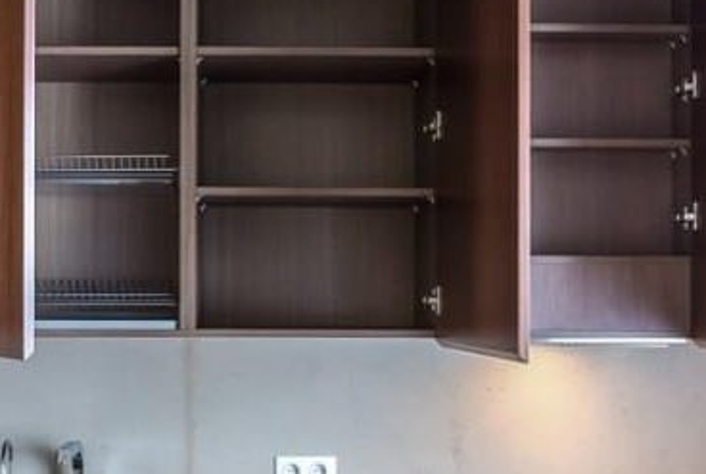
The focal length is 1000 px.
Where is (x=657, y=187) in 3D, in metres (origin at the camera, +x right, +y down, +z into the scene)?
(0.74, -0.12, 2.52)

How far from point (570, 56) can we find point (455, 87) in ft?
1.68

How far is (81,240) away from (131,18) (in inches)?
22.4

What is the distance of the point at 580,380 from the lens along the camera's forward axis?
2.59m

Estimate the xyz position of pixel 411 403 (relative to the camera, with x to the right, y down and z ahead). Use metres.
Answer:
(0.15, 0.43, 2.56)

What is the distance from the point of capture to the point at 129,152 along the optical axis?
248 cm

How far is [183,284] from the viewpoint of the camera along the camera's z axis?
7.14 feet

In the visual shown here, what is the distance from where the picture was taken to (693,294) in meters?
2.28

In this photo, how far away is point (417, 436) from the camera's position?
2.56m

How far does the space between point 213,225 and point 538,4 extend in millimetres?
965

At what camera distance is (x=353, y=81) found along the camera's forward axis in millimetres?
2514

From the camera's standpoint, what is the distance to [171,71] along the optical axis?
236 cm

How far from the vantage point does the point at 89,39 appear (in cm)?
248

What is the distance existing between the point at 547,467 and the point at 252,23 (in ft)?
4.42

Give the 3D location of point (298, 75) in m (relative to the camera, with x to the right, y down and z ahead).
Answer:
(-0.13, -0.39, 2.45)

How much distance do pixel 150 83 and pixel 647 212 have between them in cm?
127

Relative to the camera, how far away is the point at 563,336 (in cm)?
228

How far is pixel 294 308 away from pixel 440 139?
1.85 feet
